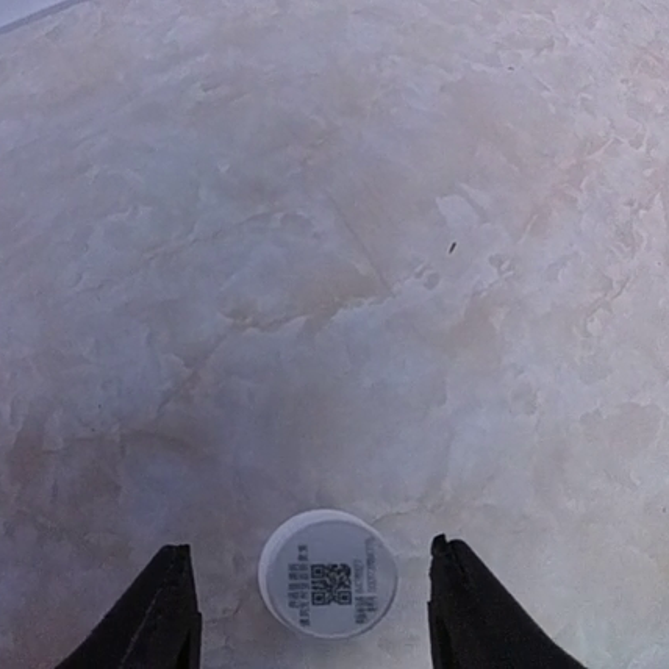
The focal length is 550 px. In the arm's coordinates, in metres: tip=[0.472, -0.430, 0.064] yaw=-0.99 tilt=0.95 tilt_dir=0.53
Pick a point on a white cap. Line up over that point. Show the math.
White cap: pixel (327, 566)
Spot straight below the gripper: (312, 568)
Error right in the picture ~ 0.002 m
Error up in the picture ~ 0.000 m
Picture right, in the arm's axes = (cos(yaw), sin(yaw)) = (cos(-0.99), sin(-0.99)) = (0.549, -0.836)
Picture up, in the arm's axes = (-sin(yaw), cos(yaw)) = (0.836, 0.549)
Move = error right * picture right + error up * picture up = 0.002 * (0.549, -0.836) + 0.000 * (0.836, 0.549) = (0.001, -0.002) m
Target = tip + move = (0.472, -0.430) + (0.001, -0.002) = (0.473, -0.432) m
Distance to move = sqrt(0.001**2 + (-0.002)**2) = 0.002 m
Already lined up (within 0.02 m)? 0.002 < 0.02, so yes
